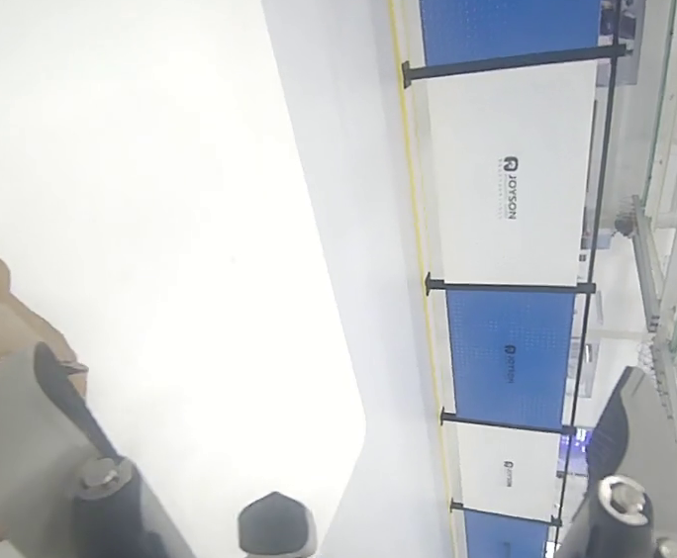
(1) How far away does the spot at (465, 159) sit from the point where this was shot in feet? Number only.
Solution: 10.4
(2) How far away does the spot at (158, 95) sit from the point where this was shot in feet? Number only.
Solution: 1.4
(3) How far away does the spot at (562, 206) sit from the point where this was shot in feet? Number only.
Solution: 9.9
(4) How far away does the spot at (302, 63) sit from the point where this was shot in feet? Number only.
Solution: 6.5
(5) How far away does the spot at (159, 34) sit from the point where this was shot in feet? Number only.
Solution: 1.4
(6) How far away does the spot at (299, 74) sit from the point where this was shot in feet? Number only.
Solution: 6.5
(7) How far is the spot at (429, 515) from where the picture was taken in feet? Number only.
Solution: 13.7
